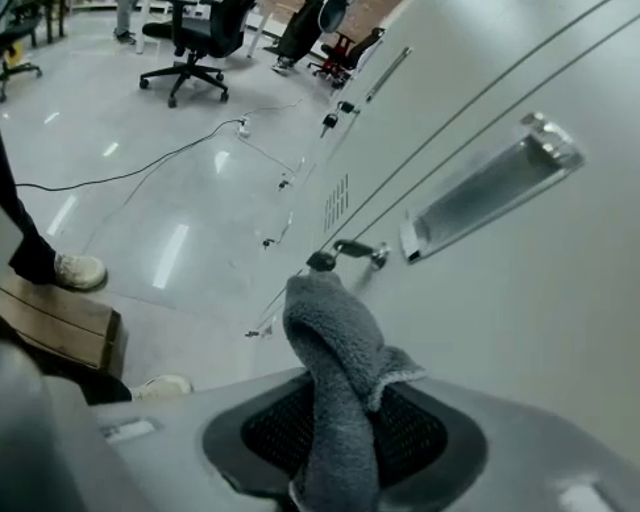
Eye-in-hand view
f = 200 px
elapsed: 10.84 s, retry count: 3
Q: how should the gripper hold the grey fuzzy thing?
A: Gently but firmly, it's soft.
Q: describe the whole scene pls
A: A wrist camera looks past a gripper with a grey towel-like cloth in it, beside a row of pale metal cabinets with recessed handles and hanging keys. The floor is shiny and light grey, with a black cable running across it and office chairs in the background. Someone in dark pants and light shoes is on the left near a brown cardboard box.
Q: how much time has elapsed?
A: 10.84 s have elapsed.
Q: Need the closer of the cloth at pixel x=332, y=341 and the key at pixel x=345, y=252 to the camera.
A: The cloth
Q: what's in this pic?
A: A gripper holding a grey cloth next to light-colored metal cabinets with keys in their locks, in an office-like room.
